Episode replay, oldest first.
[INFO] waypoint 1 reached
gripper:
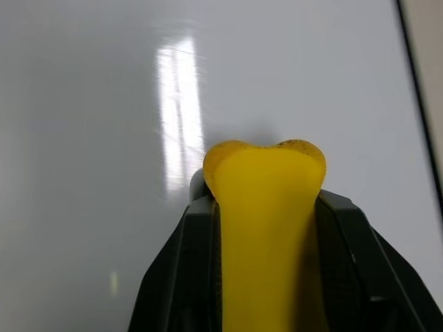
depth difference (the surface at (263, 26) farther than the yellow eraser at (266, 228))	3.9 centimeters
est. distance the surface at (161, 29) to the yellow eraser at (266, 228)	7.6 centimeters
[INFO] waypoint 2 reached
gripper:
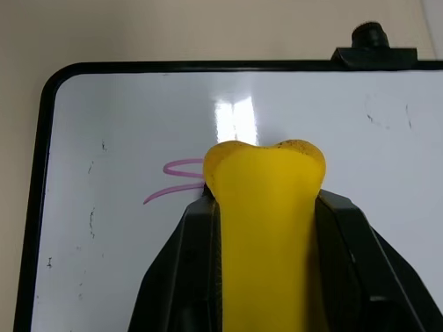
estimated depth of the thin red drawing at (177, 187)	10.8 centimeters
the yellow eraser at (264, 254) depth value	8.6 centimeters
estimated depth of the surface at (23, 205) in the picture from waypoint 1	10.0 centimeters
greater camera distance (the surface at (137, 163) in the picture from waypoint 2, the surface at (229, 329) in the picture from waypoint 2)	the surface at (137, 163) in the picture from waypoint 2
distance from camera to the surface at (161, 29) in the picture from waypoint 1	11.9 centimeters
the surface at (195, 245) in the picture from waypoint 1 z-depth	7.1 centimeters
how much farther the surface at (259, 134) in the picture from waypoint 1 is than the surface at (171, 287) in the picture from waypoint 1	5.6 centimeters
